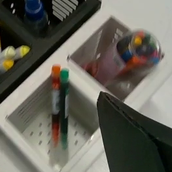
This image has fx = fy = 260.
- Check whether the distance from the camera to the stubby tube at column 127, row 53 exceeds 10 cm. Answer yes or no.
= Yes.
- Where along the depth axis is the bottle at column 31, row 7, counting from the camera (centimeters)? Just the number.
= 29
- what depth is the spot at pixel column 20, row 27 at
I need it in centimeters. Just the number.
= 29
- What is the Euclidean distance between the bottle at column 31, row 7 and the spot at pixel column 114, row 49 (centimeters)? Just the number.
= 11
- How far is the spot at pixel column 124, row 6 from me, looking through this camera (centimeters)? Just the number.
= 47
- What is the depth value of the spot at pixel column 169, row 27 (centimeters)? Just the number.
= 46
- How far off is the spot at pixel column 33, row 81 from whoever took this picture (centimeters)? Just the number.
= 27
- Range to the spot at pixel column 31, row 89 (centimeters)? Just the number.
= 27
